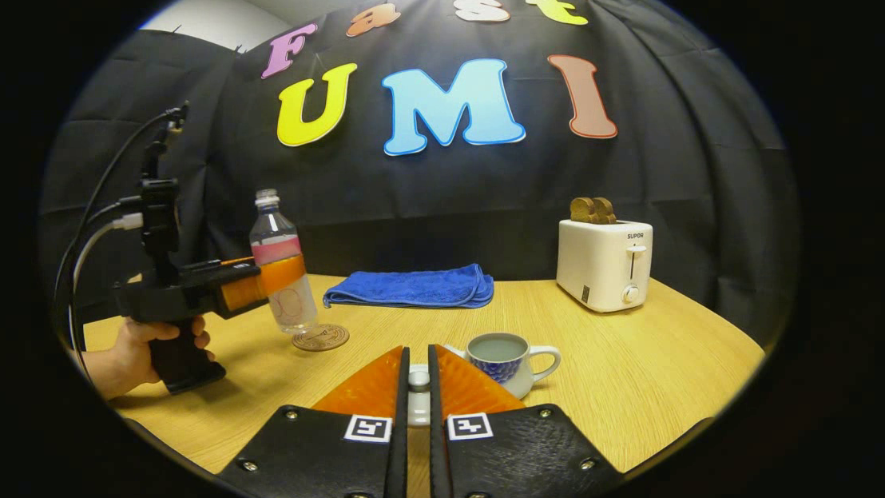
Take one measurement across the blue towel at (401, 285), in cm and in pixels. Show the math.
Physical size ≈ 33.6 cm
Edge pixels: (336, 285), (493, 285)
Size in pixels = 493 - 336 = 157 px
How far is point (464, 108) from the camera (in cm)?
53.8
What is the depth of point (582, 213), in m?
0.405
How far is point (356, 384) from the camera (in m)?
0.094
